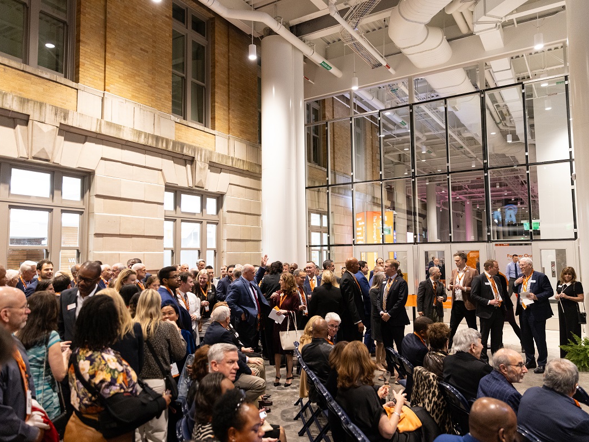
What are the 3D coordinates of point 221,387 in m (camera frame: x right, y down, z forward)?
(-0.45, 1.01, 2.64)

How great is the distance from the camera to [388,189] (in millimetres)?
14900

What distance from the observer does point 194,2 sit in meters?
12.6

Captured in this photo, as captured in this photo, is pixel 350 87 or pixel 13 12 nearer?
pixel 13 12

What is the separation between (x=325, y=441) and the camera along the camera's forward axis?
3932 mm

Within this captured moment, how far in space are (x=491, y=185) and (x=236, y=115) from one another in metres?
8.15

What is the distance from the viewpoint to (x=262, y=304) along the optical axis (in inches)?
285

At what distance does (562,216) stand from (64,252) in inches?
496

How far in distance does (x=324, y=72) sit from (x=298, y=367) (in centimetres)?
1225

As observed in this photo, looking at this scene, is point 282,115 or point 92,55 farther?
point 282,115

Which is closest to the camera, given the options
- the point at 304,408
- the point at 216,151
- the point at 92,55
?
the point at 304,408

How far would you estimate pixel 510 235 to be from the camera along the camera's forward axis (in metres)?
12.6

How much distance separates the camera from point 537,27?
1232 cm

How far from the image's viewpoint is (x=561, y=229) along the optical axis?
11996mm

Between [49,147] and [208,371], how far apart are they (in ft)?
23.5

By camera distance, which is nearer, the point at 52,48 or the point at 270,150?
the point at 52,48

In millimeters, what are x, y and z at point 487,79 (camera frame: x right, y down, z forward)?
(6763, -4958, 15263)

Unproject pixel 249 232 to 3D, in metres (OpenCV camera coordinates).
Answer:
(-1.45, 0.38, 14.07)

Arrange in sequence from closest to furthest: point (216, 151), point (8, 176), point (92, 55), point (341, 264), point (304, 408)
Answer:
point (304, 408), point (8, 176), point (92, 55), point (216, 151), point (341, 264)

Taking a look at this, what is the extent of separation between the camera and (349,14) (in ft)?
37.4

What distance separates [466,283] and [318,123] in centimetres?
1013

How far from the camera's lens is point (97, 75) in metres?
9.76

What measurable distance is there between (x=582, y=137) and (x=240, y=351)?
6969mm
